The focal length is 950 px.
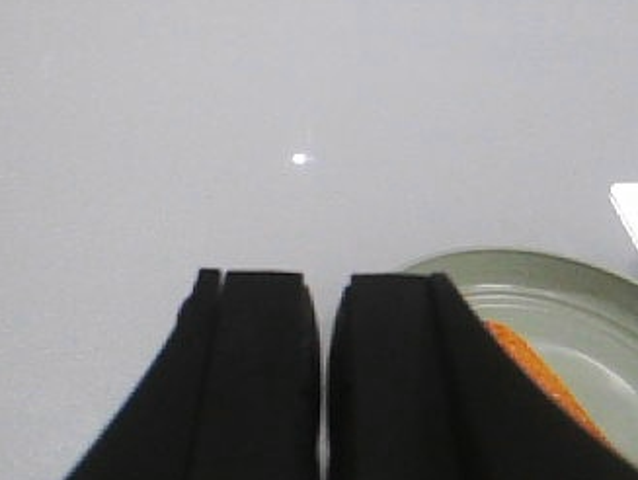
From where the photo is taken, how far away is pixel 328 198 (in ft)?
1.85

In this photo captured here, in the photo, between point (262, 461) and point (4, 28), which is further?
point (4, 28)

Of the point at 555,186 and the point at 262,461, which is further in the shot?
the point at 555,186

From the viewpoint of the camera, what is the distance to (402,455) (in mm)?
89

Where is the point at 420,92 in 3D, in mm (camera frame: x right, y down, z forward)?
(71, -102, 660)

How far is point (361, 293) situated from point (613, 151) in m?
0.55

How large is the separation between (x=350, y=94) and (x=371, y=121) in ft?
0.12

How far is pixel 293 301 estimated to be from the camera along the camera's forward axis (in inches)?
4.32

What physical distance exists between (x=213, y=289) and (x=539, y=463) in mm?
46

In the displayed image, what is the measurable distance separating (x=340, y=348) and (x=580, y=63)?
649 millimetres

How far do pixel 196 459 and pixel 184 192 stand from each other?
1.575 ft

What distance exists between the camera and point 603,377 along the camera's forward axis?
467 millimetres

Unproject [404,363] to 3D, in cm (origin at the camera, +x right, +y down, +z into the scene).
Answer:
(0.9, 1.3, 10.1)

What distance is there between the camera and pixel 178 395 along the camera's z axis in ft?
0.30

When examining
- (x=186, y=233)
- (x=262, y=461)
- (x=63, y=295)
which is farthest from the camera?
(x=186, y=233)

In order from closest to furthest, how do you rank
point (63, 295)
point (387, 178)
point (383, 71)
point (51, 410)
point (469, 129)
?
point (51, 410) < point (63, 295) < point (387, 178) < point (469, 129) < point (383, 71)

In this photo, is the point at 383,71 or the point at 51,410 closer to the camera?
the point at 51,410

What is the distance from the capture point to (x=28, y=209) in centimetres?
53.5

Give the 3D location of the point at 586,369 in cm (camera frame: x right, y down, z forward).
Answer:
(12.8, 6.1, 47.0)

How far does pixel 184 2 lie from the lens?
2.399ft

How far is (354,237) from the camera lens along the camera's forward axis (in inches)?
21.23

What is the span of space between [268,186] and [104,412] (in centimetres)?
18.0

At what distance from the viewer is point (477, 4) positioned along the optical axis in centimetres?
77.0
